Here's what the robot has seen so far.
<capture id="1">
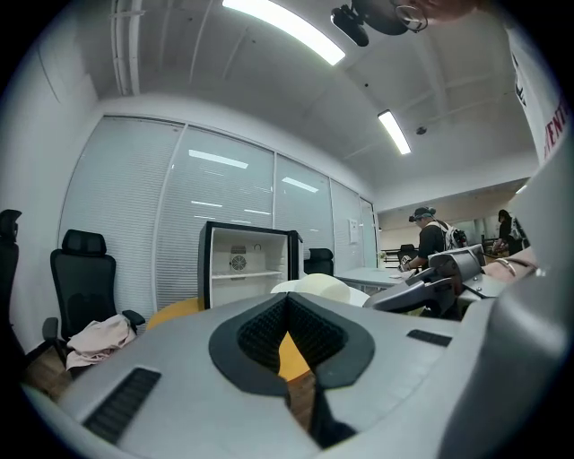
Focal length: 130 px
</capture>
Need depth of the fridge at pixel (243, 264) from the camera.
roughly 0.72 m

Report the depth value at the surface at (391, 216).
roughly 3.62 m

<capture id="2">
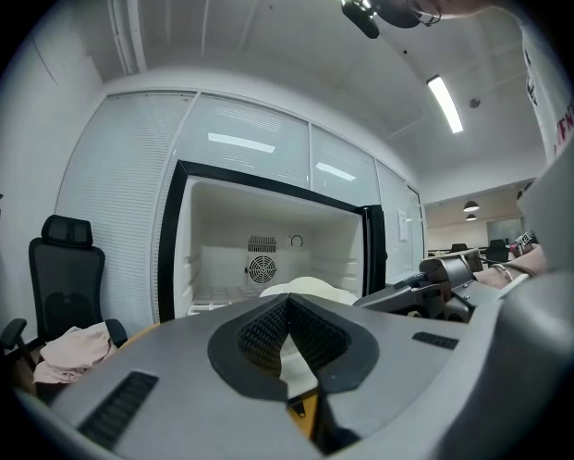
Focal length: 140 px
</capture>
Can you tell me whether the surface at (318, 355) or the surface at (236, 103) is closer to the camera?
the surface at (318, 355)

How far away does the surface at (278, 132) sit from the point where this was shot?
roughly 1.03 m

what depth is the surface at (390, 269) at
roughly 1.49 m

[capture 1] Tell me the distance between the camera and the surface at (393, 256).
roughly 3.02 m

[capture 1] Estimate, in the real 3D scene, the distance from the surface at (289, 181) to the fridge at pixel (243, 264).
roughly 1.26 m

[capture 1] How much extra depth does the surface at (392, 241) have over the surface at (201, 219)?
roughly 2.47 m

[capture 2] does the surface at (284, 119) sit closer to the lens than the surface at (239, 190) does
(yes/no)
no

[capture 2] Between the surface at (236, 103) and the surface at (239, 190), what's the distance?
roughly 1.31 m

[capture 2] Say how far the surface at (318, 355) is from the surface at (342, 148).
roughly 1.71 m

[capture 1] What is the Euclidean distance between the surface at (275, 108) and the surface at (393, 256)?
roughly 4.30 m

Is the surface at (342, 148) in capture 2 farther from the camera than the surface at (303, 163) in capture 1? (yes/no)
no

